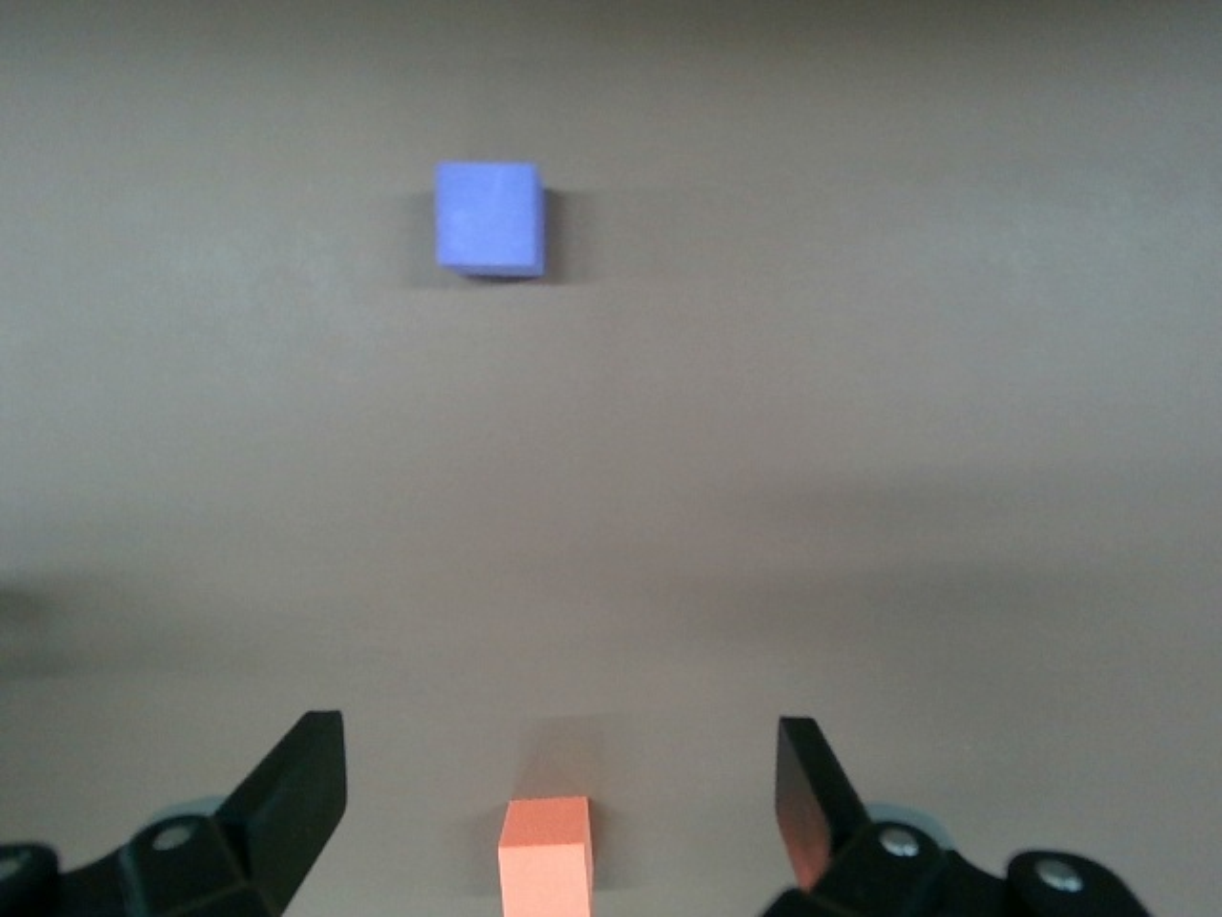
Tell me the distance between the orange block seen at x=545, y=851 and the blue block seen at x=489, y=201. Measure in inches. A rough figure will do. 17
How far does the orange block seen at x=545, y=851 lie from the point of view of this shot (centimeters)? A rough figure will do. 51
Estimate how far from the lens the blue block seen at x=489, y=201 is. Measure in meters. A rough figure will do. 0.45
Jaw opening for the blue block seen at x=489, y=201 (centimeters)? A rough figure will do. 6
